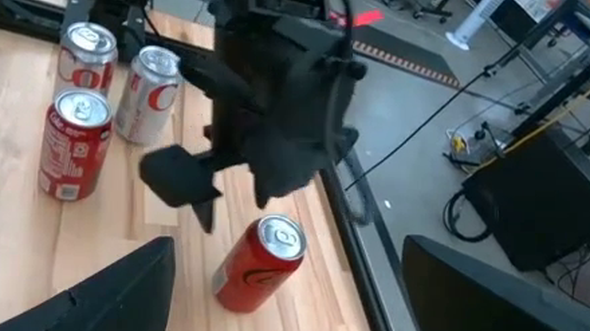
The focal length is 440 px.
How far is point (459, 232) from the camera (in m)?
2.315
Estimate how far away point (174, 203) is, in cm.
35.6
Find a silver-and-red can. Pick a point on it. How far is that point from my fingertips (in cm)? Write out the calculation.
Where the fingertips would meet: pixel (295, 251), depth ≈ 10.9 cm
Silver-and-red can: pixel (75, 141), depth ≈ 42.2 cm
Forward = object depth - fingertip depth = 42.2 - 10.9 = 31.3 cm
Right of the fingertips ≈ -18.3 cm
Down from the fingertips ≈ -5.4 cm
Total distance = √(forward² + right² + down²) = √(31.3² + (-18.3)² + (-5.4)²) = 36.7 cm
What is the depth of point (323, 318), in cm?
54.4
